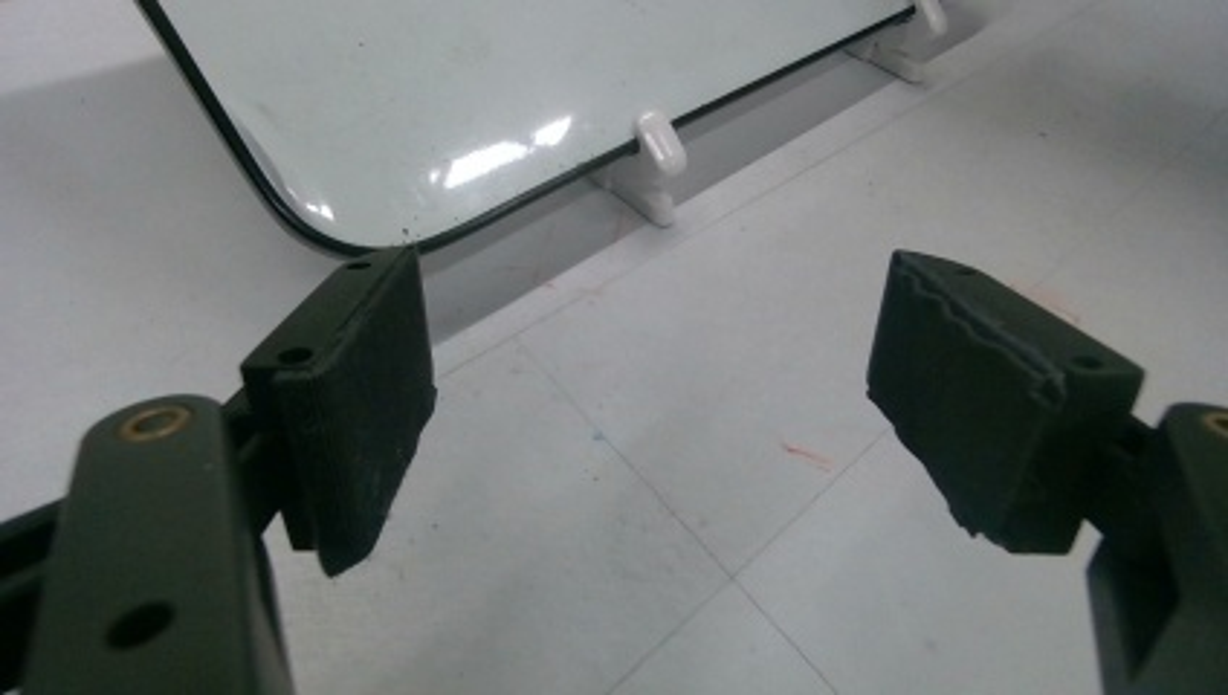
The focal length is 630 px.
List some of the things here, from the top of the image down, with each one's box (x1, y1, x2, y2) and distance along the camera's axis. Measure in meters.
1. white plastic hook: [849, 0, 950, 84], 0.300 m
2. white plastic hook: [594, 110, 686, 226], 0.219 m

